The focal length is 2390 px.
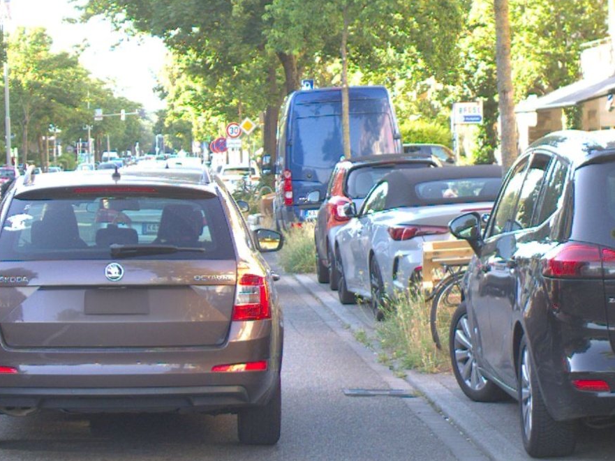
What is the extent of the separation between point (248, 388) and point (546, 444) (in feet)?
4.93

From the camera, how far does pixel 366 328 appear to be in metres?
22.1

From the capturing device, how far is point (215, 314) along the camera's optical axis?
1153cm

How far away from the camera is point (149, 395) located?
11.4 m

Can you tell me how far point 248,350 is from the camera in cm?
1148

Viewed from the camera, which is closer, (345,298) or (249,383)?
(249,383)

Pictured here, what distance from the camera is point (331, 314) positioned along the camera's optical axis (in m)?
24.2

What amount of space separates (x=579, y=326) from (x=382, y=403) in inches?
153

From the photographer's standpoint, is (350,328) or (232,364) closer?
(232,364)

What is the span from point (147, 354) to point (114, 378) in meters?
0.20

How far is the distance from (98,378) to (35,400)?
0.32m

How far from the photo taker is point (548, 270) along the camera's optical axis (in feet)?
37.3

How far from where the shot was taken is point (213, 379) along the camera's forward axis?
37.6ft

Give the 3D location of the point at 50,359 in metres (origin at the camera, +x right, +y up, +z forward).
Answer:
(-1.23, -0.61, 11.38)

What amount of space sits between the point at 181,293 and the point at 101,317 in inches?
15.8

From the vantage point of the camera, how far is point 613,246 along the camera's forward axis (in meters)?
11.3

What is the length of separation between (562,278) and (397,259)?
10520 mm

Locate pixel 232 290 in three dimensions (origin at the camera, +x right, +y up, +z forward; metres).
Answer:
(-0.36, -0.29, 11.45)

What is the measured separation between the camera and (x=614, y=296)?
1127 centimetres

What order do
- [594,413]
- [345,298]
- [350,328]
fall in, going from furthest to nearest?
[345,298], [350,328], [594,413]

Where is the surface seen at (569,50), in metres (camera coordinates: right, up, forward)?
(8.17, 5.59, 75.11)

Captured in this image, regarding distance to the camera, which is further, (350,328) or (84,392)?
(350,328)

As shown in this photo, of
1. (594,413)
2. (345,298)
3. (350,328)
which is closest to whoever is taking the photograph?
(594,413)
